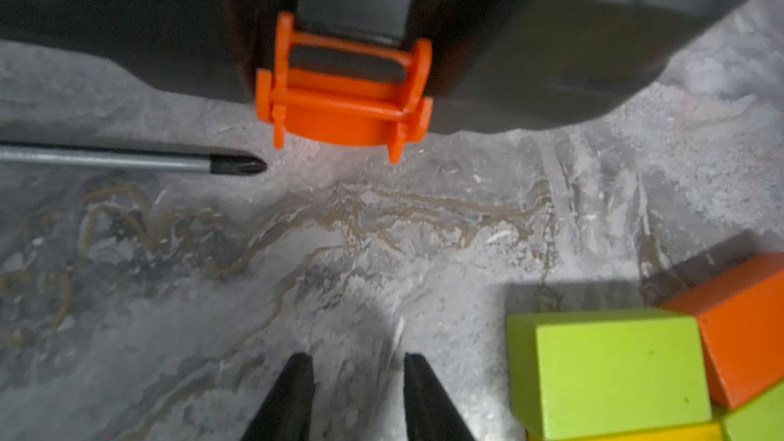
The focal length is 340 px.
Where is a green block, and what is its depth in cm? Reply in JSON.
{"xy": [607, 372], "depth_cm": 9.7}
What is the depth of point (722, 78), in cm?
13.9
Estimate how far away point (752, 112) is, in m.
0.14
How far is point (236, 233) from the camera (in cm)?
9.6
